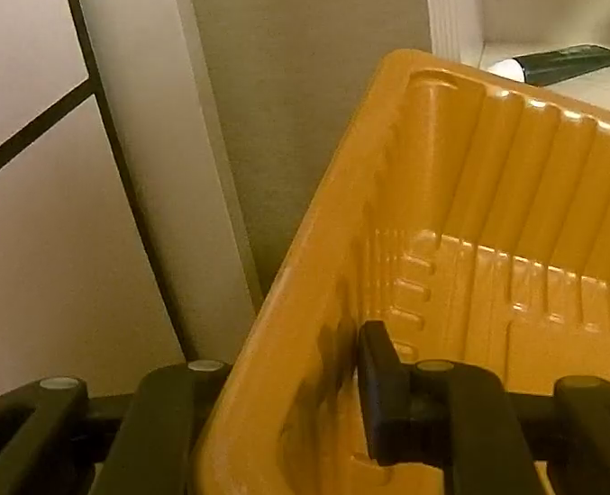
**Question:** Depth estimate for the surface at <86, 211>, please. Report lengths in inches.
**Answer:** 15.0 inches

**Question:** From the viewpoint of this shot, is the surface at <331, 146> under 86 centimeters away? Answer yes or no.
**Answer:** yes

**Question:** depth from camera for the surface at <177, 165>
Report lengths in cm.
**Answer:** 40.8 centimeters

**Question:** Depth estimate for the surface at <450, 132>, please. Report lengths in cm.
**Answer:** 25.2 centimeters

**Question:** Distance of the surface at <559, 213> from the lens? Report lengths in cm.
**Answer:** 25.6 centimeters

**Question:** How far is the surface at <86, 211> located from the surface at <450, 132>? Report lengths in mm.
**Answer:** 227 millimeters

